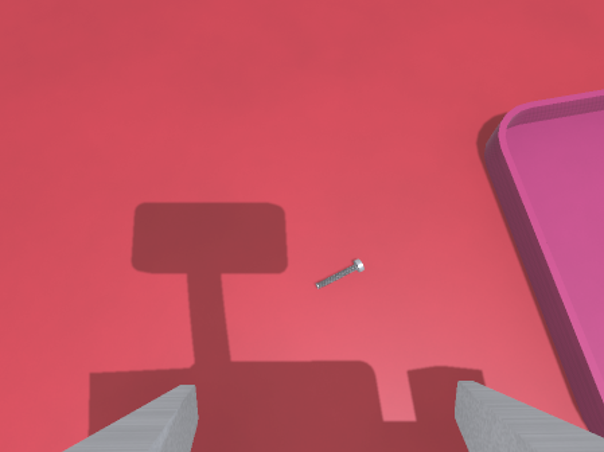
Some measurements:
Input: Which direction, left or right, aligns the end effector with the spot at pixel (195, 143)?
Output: Left
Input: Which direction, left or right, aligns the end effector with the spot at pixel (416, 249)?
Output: Right
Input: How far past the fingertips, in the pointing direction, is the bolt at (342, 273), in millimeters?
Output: About 37 millimeters
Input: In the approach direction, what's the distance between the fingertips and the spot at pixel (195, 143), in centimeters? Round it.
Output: About 8 centimeters
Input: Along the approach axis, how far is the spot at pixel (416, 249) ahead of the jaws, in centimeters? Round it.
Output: About 5 centimeters
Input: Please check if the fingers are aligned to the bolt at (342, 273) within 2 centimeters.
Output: No
